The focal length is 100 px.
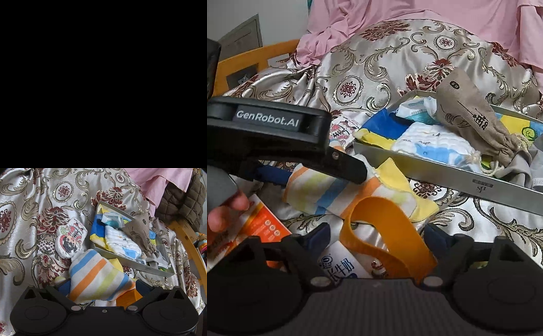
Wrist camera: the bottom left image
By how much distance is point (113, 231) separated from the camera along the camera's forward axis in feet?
0.911

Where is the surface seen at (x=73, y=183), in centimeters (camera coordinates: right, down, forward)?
(-10.4, -24.8, 24.3)

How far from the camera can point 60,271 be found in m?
0.151

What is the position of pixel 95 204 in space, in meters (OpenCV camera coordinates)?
(-0.037, -0.201, 0.333)

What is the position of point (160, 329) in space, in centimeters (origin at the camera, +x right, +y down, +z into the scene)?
(3.0, 3.9, 3.4)

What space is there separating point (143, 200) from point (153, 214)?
17.4cm

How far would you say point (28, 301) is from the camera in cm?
5.3

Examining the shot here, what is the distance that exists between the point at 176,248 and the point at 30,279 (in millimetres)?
619

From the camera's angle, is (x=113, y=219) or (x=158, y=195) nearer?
(x=113, y=219)

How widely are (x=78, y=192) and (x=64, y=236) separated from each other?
20.3 cm

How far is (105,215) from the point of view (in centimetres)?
26.8

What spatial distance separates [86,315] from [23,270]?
0.387 ft

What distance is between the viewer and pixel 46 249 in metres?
0.148

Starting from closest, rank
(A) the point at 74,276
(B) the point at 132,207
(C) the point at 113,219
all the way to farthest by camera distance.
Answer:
(A) the point at 74,276 < (C) the point at 113,219 < (B) the point at 132,207

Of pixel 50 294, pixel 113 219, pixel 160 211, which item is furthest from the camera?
pixel 160 211

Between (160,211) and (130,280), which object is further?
(160,211)

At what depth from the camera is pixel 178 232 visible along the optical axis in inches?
21.07

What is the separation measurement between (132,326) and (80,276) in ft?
0.330

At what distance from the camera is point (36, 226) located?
13.3 centimetres

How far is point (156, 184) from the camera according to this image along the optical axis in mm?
445

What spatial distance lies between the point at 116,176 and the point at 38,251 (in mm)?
457

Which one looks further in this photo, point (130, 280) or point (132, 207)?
point (132, 207)

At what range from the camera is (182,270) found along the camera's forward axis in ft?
1.153
